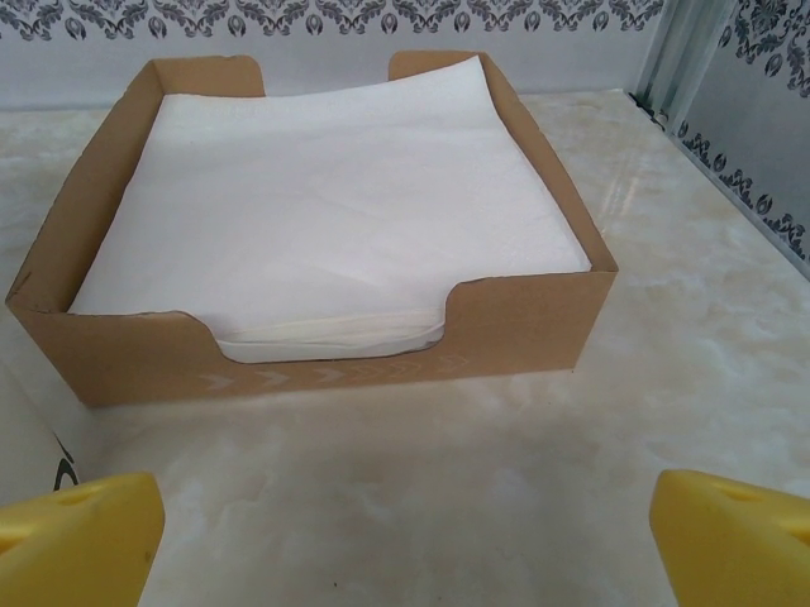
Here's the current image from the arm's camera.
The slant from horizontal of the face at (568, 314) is 88°.
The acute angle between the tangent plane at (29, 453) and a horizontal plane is 86°.
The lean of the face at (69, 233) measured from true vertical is 6°.
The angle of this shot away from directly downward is 44°.
